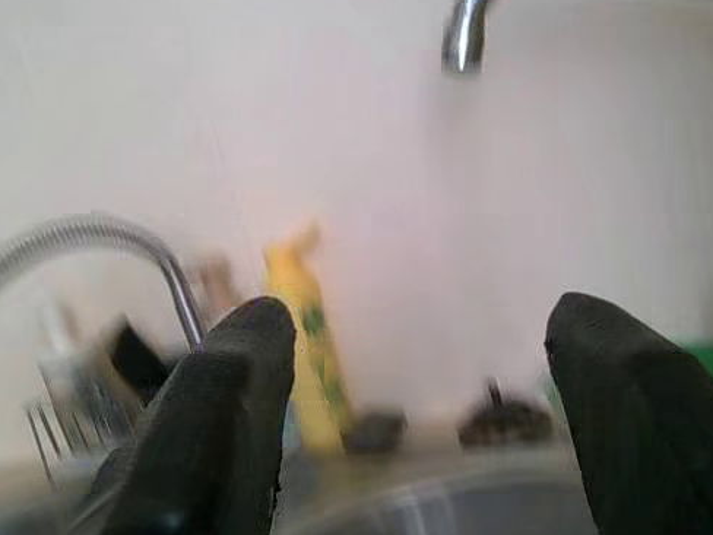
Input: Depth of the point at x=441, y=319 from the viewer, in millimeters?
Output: 490
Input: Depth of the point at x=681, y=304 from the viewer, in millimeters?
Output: 426
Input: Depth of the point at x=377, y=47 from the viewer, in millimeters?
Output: 473
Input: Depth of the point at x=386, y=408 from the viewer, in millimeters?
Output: 521
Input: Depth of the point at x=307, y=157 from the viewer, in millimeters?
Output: 512
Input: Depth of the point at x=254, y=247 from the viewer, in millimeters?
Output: 541
